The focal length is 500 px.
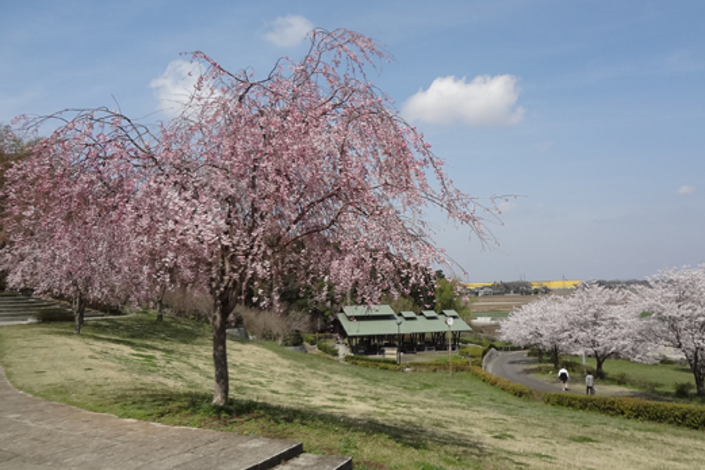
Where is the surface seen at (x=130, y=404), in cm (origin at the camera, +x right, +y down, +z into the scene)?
(-421, 321, 952)

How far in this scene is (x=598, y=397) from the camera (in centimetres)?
2617

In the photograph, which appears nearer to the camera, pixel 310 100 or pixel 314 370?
pixel 310 100

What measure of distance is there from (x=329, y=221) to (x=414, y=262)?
6.62 feet

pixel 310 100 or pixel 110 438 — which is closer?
pixel 110 438

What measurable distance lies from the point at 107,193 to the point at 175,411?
13.7ft

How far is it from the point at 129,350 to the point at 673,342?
31295 mm

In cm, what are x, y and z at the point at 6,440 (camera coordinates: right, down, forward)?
(-490, 291, 711)

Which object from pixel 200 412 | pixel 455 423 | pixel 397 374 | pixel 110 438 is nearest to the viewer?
pixel 110 438

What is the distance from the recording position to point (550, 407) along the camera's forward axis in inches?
1073

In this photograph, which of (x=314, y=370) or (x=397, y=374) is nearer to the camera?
(x=314, y=370)

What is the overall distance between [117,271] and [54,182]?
3.06 metres

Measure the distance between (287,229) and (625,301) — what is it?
41720 millimetres

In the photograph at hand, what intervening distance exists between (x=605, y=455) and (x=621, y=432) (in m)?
6.37

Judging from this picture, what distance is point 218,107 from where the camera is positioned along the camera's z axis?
9480 mm

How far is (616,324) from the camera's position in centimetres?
3958

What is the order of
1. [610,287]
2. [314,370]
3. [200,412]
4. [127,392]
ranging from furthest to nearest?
[610,287] → [314,370] → [127,392] → [200,412]

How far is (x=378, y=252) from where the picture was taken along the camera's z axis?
8.82m

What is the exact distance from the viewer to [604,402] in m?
25.8

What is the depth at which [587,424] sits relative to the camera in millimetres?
19650

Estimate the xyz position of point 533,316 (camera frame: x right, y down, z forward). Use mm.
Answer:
(18786, 8405, 51438)

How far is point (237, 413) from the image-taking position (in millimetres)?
9023

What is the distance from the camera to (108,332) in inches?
1100
